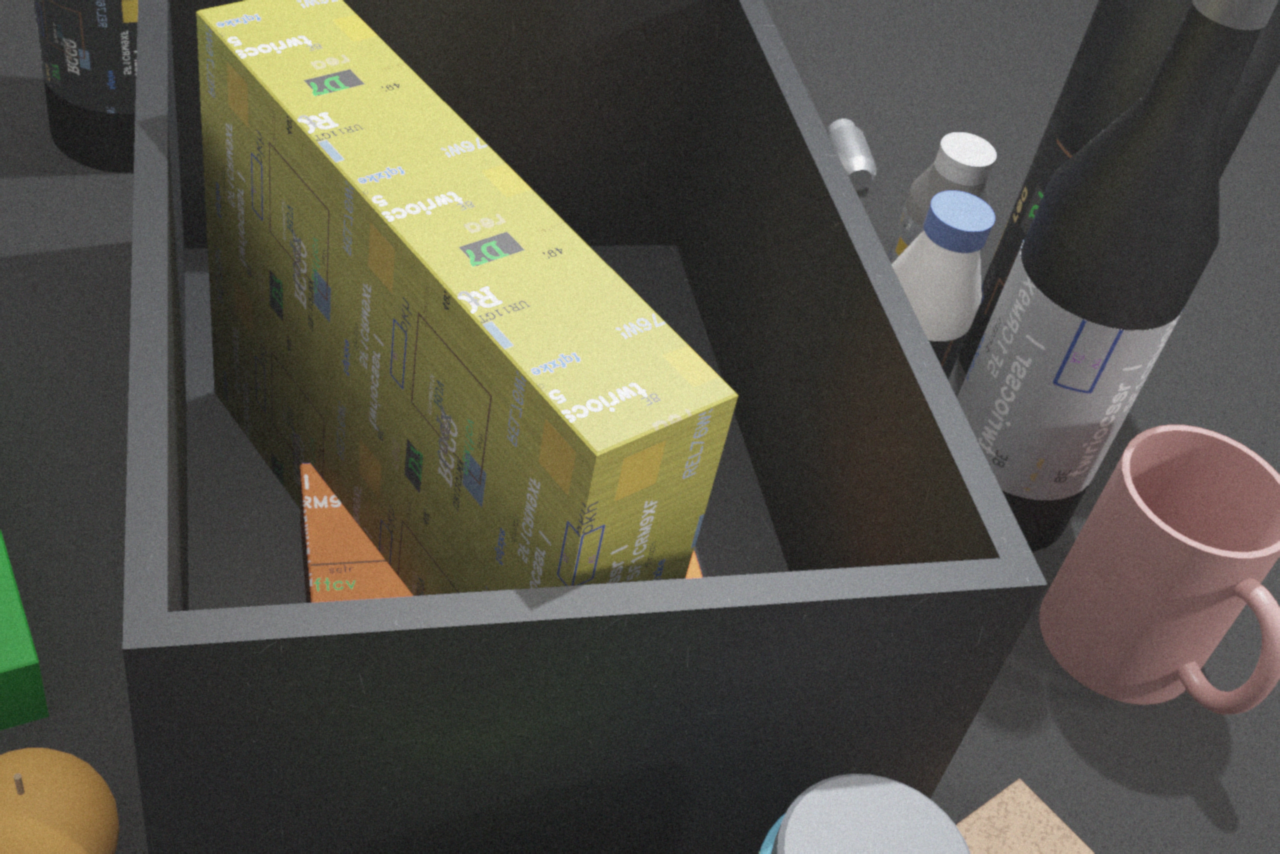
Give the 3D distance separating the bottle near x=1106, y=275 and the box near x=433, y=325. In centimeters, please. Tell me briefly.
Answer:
Roughly 29.3cm.
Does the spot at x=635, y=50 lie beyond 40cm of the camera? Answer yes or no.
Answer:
yes
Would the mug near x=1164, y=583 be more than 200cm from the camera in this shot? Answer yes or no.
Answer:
no
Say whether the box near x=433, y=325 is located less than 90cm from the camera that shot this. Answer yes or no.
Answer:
yes
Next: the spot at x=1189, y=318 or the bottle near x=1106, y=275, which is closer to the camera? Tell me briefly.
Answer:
I'd say the bottle near x=1106, y=275.
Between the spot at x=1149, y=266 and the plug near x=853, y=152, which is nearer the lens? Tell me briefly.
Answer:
The spot at x=1149, y=266 is nearer the lens.
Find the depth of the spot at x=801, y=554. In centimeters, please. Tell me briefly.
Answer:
Roughly 71.9cm.
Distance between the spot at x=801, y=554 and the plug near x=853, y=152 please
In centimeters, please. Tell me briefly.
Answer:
Approximately 33.7cm.
